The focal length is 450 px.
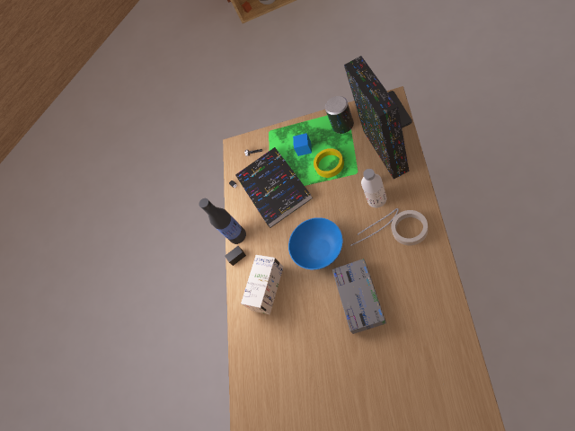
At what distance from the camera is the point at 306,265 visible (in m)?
1.293

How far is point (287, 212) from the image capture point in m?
1.404

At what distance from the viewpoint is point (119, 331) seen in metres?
2.394

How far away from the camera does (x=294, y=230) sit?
1.326m

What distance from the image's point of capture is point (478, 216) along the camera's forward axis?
6.698ft

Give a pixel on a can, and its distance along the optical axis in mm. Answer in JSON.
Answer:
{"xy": [339, 114], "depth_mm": 1400}

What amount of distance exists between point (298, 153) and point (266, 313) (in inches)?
21.33

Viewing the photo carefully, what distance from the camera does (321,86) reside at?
2704 millimetres

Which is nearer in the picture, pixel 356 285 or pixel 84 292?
pixel 356 285

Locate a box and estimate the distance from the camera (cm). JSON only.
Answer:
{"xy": [262, 285], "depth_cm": 125.3}

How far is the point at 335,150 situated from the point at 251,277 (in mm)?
495

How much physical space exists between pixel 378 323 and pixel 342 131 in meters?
0.645

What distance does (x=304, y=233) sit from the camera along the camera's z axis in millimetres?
1344

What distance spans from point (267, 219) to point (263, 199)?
75 millimetres

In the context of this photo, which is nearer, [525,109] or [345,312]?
[345,312]

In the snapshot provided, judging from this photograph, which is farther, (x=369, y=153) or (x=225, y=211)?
(x=369, y=153)

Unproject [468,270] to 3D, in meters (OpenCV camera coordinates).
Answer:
(0.791, 0.242, 1.951)

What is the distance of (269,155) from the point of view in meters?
1.517

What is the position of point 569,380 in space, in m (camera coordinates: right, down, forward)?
(1.048, 0.613, 1.660)
